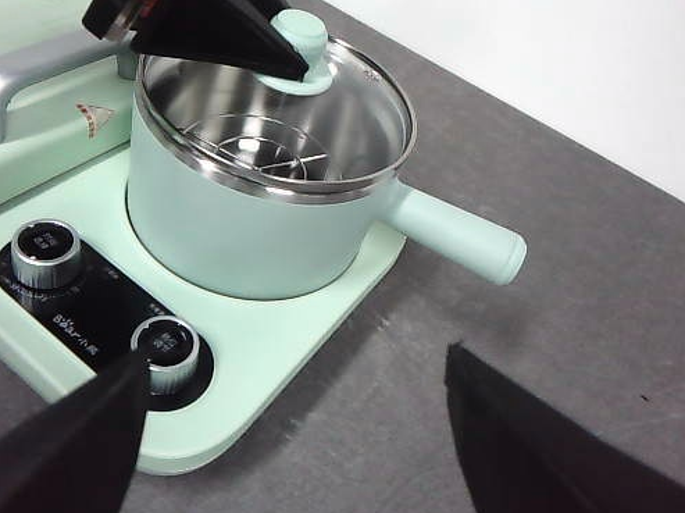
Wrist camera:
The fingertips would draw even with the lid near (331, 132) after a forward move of 11.5 in.
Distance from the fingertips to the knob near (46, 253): 9.3 in.
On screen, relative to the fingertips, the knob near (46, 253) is higher.
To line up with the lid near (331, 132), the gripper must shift right.
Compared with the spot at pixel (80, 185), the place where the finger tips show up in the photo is lower.
